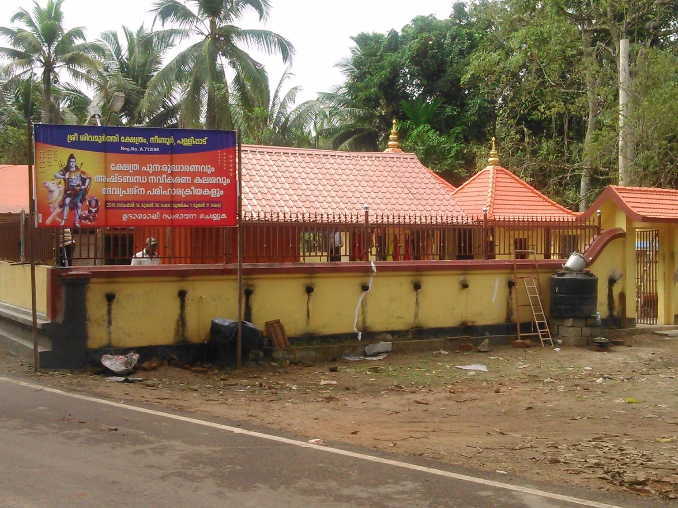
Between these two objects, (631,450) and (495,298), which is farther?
(495,298)

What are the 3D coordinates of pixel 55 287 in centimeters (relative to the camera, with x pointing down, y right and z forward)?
(46, -390, 1052)

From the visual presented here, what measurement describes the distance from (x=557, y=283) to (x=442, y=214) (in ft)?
14.5

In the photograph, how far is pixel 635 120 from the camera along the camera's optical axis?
23647 millimetres

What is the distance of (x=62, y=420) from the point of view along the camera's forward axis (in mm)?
7828

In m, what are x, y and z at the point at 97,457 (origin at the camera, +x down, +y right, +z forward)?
(1.72, -2.03, 6.44)

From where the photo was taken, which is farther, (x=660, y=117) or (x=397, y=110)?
(x=397, y=110)

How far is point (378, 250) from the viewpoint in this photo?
13.7m

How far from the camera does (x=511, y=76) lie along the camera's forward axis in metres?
27.0

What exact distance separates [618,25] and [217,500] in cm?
2471

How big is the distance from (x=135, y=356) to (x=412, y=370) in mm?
4183

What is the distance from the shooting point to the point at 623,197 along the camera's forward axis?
52.6 feet

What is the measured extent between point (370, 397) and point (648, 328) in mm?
9101

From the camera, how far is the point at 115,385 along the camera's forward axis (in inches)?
390

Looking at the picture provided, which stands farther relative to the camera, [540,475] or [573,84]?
[573,84]

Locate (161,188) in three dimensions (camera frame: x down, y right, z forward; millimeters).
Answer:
(-944, -2577, 11125)

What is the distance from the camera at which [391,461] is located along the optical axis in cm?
666

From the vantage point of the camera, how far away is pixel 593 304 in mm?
14605

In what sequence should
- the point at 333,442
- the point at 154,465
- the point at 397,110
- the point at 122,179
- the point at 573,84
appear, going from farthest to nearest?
the point at 397,110, the point at 573,84, the point at 122,179, the point at 333,442, the point at 154,465

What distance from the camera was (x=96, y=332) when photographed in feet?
35.6

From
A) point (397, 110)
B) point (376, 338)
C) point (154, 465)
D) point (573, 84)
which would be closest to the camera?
point (154, 465)

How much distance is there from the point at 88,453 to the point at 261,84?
24.3 meters

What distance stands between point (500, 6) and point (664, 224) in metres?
12.9
